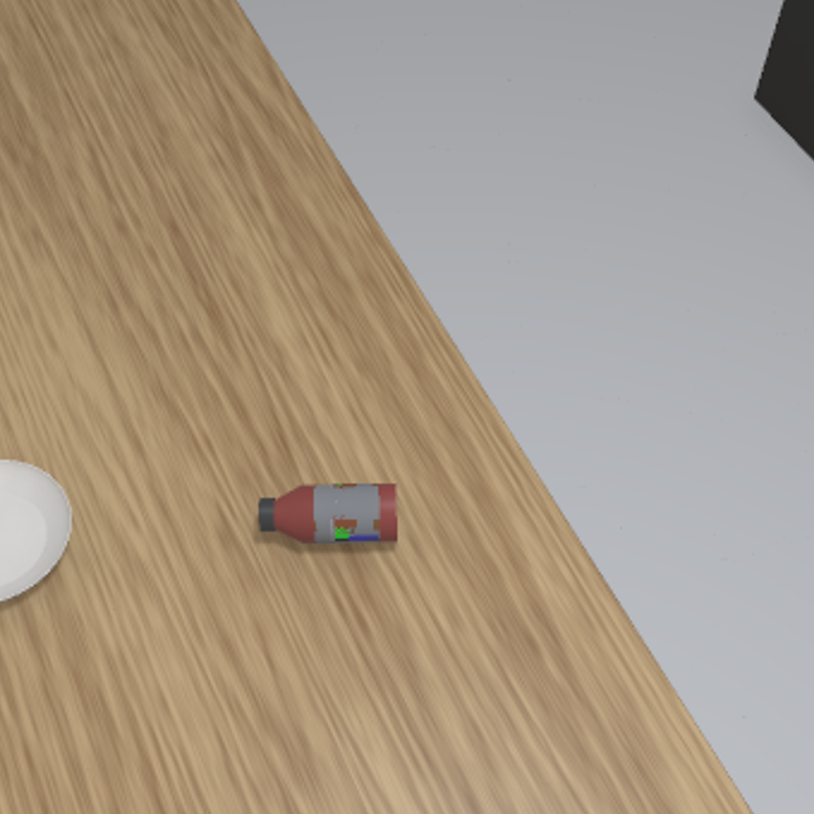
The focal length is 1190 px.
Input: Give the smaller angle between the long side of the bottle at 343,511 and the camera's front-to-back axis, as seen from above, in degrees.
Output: 88 degrees
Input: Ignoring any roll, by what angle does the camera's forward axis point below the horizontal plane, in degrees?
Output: 52 degrees
